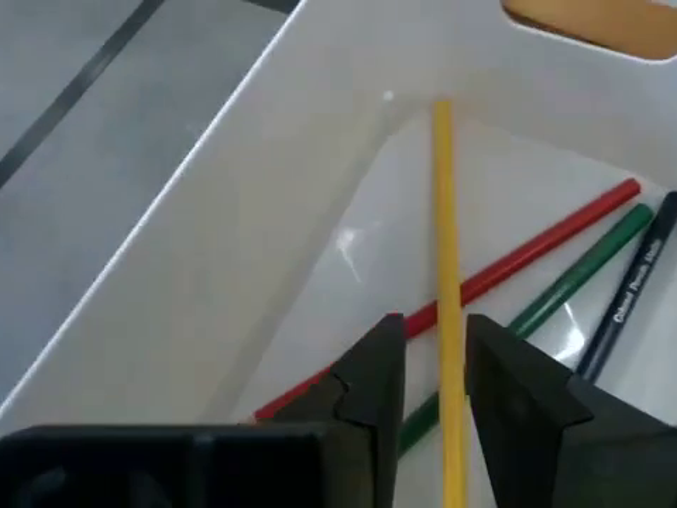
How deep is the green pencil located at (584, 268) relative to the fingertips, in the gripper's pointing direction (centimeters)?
5.4 cm
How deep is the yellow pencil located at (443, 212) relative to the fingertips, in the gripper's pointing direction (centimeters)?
7.3 cm
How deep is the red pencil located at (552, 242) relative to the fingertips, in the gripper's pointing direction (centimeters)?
6.2 cm
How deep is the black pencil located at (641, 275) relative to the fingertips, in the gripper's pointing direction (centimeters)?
5.1 cm
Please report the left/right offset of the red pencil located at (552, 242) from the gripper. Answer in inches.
Right: 1.8 in
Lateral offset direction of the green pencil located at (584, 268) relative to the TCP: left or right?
Right
